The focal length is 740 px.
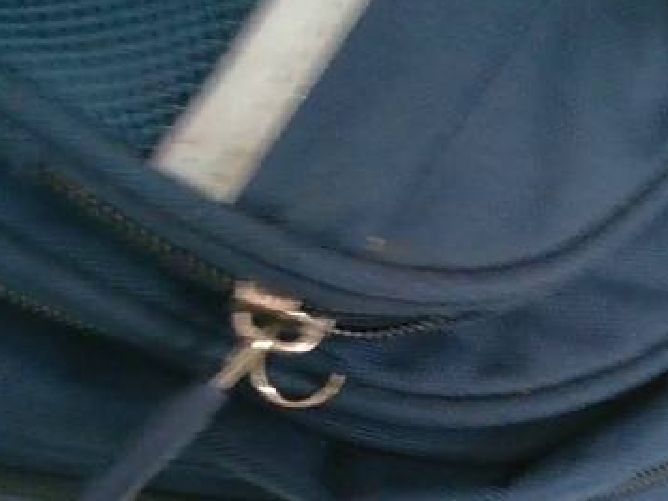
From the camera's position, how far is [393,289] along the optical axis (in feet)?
0.345

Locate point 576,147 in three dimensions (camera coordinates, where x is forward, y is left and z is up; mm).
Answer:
(106, -36, 15)

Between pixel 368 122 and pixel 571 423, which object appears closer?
pixel 368 122

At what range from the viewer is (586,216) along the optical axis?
0.110m

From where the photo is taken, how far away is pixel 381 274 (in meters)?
0.104

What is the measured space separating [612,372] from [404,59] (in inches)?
2.81

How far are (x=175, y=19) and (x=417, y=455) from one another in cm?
8.1

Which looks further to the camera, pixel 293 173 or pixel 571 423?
pixel 571 423

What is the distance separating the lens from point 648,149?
0.108 m

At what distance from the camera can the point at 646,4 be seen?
0.339ft

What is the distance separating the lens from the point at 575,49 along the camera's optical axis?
0.102 meters

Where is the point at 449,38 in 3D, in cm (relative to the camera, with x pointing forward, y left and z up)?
(9.7, -1.5, 2.7)

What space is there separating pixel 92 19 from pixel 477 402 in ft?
0.265

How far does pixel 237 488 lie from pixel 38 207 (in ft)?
0.192

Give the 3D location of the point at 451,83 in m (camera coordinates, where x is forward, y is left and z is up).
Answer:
(0.099, -0.016, 0.022)

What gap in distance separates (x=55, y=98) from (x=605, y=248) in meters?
0.079

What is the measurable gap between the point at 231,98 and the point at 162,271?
28 millimetres

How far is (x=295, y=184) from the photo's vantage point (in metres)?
0.098

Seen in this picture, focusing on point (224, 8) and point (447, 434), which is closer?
point (224, 8)

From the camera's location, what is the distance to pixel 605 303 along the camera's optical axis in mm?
124

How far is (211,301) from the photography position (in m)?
0.109
